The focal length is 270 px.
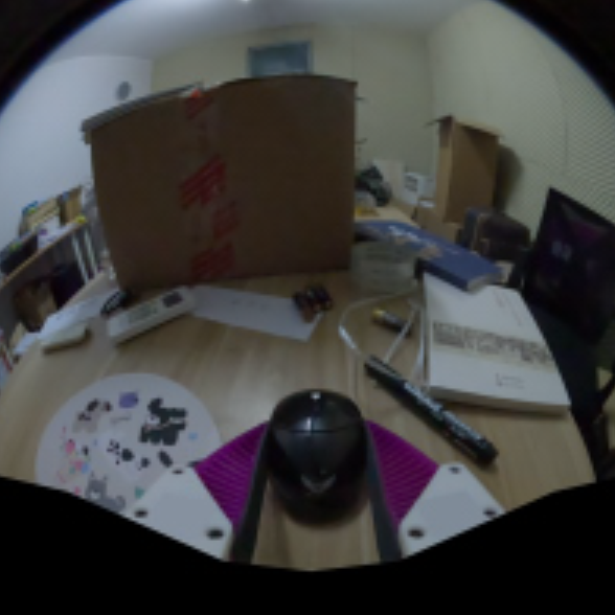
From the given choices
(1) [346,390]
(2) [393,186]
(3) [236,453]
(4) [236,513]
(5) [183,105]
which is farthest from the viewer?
(2) [393,186]

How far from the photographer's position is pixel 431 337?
10.50 inches

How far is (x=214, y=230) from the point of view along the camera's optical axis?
38.2cm

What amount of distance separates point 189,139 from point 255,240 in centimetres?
18.7

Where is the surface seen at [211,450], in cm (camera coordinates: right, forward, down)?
(-7.4, 18.0, 10.8)

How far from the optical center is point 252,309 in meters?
0.354

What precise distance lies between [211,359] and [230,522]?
0.737 ft

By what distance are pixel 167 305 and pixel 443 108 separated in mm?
3708

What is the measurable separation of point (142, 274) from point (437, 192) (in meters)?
2.223

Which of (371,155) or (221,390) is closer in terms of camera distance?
(221,390)

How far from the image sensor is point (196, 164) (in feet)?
1.064

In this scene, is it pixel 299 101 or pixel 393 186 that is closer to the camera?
pixel 299 101

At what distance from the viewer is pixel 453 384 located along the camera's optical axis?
8.28 inches

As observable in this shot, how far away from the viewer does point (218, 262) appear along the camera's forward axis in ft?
1.347

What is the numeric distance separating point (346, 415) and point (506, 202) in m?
2.202

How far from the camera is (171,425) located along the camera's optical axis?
0.651ft

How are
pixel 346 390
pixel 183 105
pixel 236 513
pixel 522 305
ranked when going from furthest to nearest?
pixel 522 305 → pixel 183 105 → pixel 346 390 → pixel 236 513

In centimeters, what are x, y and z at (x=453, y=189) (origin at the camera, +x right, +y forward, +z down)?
(102.9, 162.3, -85.4)

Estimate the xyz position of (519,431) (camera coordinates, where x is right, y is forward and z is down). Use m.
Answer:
(0.193, 0.172, 0.110)

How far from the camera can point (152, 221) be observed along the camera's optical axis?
359mm

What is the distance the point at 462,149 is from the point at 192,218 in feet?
6.264

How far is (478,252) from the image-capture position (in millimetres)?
1409

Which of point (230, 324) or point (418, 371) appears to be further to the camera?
point (230, 324)
